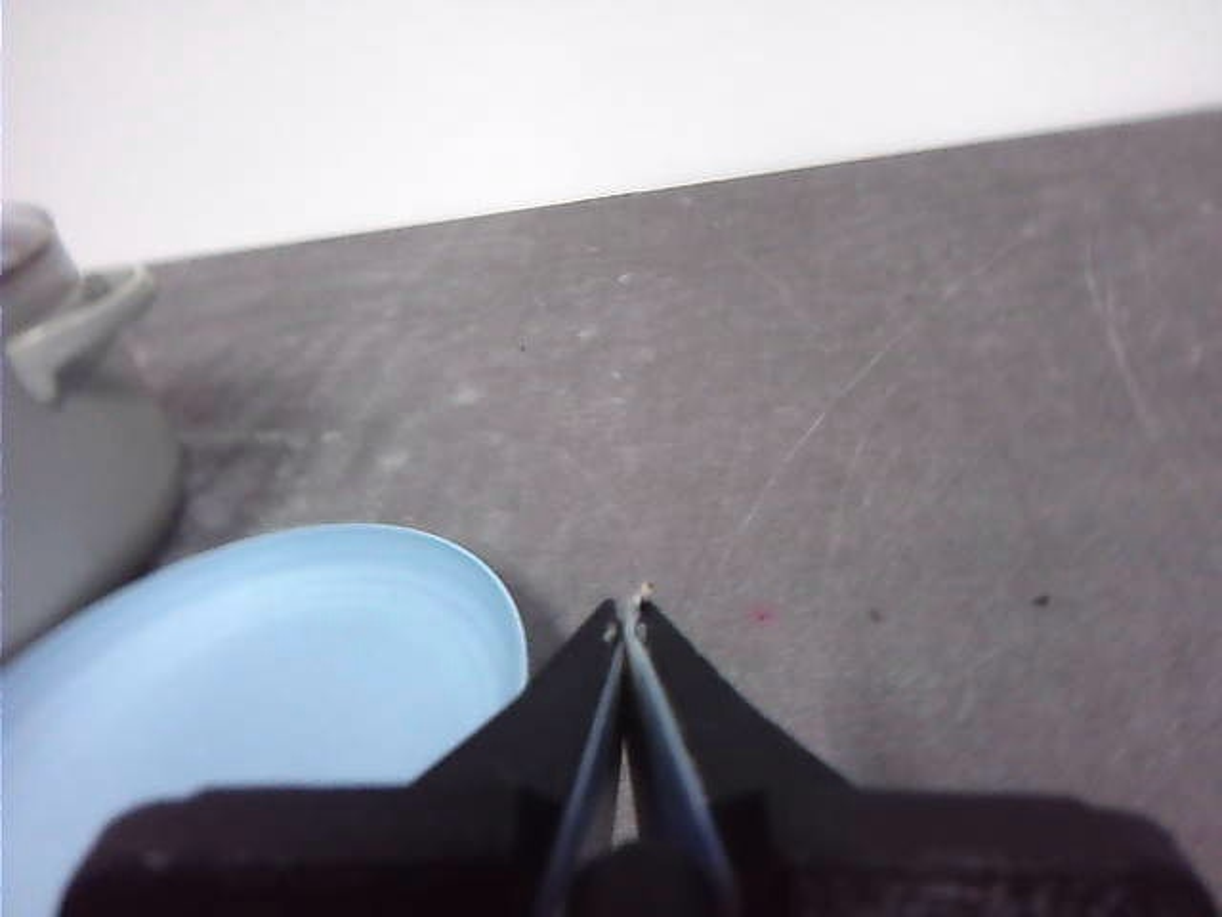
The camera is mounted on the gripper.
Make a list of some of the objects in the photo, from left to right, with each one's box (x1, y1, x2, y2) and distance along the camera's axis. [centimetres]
gray pot: [0, 204, 179, 655]; 33.8 cm
light blue plate: [2, 525, 527, 917]; 31.6 cm

